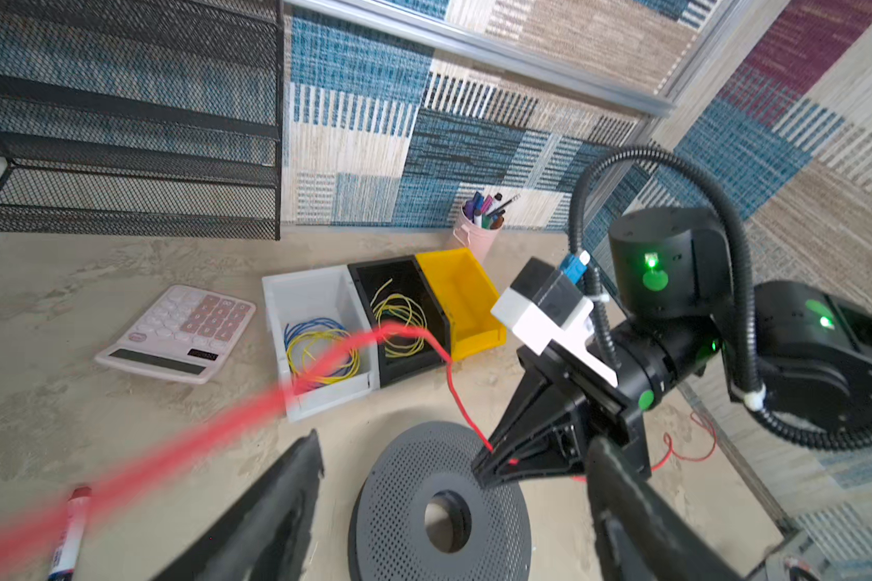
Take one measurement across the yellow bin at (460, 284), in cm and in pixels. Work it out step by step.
Physical span ≈ 18.7 cm
Edges: (448, 250), (484, 350)
Span in the image = √((484 - 448)² + (350 - 250)²) = 106 px
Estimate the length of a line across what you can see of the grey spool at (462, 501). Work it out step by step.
Physical span ≈ 19.8 cm
Edges: (356, 501), (524, 501)
Span in the image = 524 - 356 = 168 px
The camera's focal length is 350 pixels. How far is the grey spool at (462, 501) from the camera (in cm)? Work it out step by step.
Distance from the camera = focal length × physical span / span in the image = 350 × 19.8 / 168 = 41.2 cm
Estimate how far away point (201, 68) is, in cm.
48.6
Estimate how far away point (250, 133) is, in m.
0.538
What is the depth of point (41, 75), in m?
0.431
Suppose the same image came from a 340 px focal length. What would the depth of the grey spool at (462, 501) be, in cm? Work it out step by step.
Distance from the camera = focal length × physical span / span in the image = 340 × 19.8 / 168 = 40.1 cm
